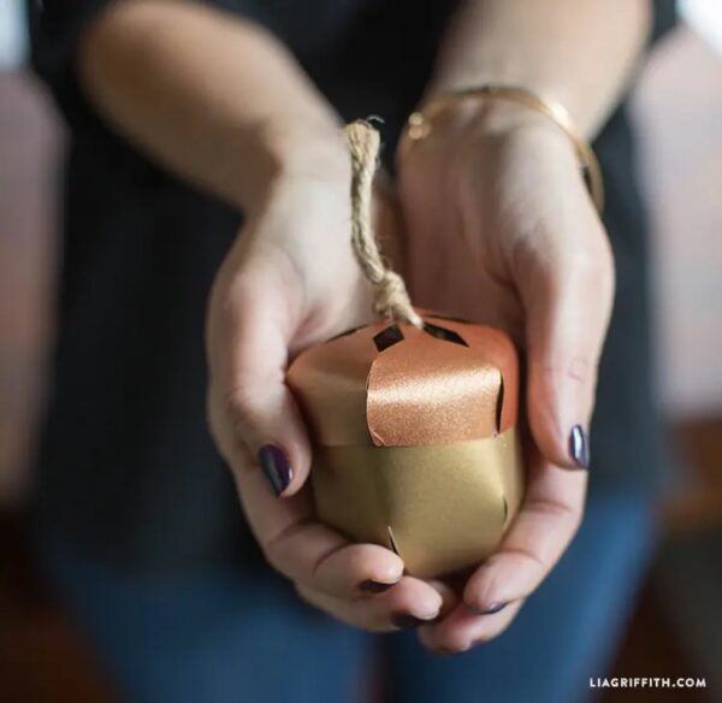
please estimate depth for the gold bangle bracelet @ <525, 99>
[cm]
48.9 centimetres

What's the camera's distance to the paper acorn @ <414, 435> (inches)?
15.9 inches

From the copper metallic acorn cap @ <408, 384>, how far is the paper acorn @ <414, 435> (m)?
0.014 metres

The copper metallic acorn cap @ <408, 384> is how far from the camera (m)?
0.403 metres

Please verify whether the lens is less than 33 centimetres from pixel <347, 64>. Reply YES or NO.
NO

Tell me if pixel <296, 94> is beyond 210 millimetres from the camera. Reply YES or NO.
YES

